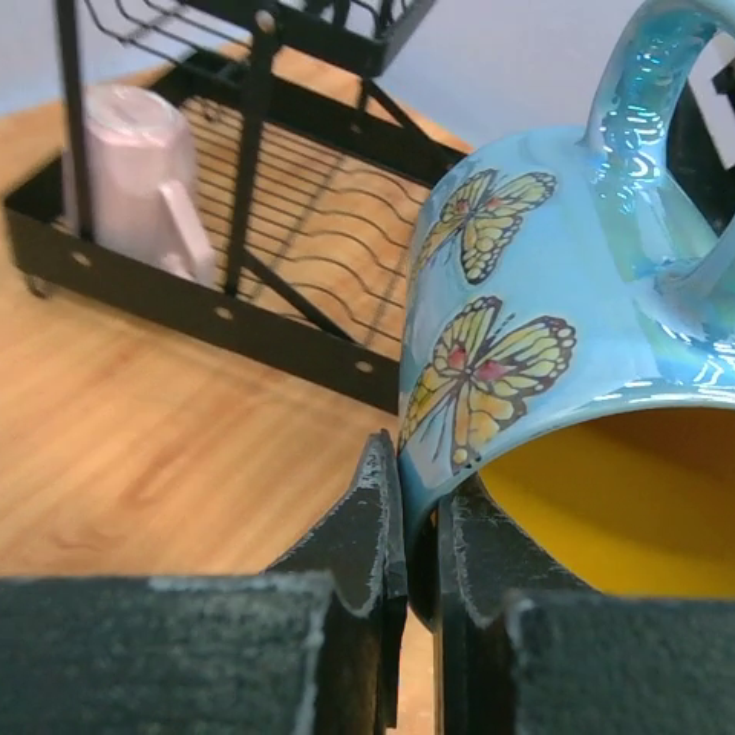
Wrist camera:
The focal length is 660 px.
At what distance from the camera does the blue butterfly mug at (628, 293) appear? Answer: ~10.8 centimeters
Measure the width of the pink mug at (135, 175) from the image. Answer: ~6.0 centimeters
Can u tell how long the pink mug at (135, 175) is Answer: ~10.8 centimeters
